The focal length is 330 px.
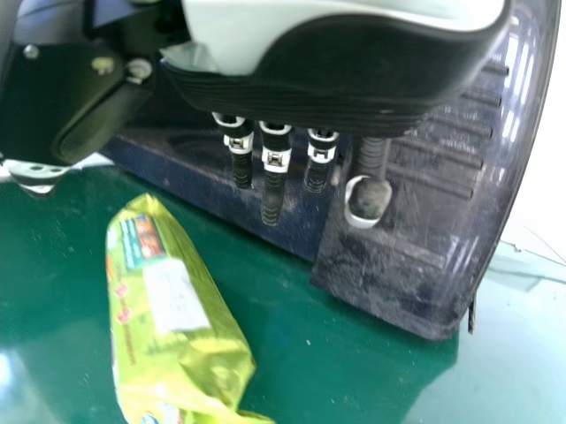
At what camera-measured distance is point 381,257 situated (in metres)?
0.182

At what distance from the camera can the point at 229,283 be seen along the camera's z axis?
0.221 metres

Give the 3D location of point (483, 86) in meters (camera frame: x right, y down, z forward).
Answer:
(0.085, -0.059, 0.141)

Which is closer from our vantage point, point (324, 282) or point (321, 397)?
point (321, 397)

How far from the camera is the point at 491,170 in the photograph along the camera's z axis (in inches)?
5.82

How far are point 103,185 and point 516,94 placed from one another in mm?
365

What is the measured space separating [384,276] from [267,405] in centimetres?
9.4

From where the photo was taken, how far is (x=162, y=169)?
0.307m

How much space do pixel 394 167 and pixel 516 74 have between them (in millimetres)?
78

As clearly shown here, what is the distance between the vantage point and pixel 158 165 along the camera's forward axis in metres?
0.308

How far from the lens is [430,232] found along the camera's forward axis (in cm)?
16.7

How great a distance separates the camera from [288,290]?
0.221 m

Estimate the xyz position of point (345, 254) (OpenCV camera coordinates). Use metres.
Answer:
(0.022, 0.028, 0.192)

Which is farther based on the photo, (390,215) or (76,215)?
(76,215)

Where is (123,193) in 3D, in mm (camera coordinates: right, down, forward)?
(-186, -13, 305)

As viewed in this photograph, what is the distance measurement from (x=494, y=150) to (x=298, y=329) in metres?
0.147

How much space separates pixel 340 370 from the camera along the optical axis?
0.544ft

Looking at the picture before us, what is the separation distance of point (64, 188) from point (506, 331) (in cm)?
42.2

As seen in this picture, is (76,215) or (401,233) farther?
(76,215)

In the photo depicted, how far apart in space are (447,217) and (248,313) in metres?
0.130

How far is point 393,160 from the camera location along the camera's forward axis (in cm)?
16.8
